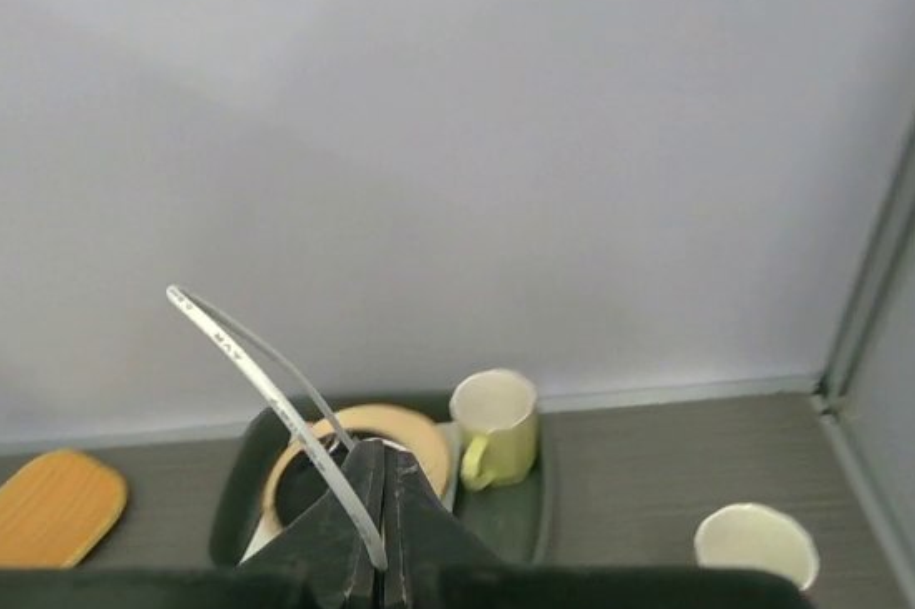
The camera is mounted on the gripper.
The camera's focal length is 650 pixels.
**Measured from the camera's view, what's the offset of the yellow mug at (x=494, y=403) from the dark tray at (x=509, y=519) in left/right, up/down and forward/back?**
1.8 cm left, 12.1 cm up and 1.3 cm back

**Does the width of the yellow mug exceed 9.8 cm? Answer yes or no.**
no

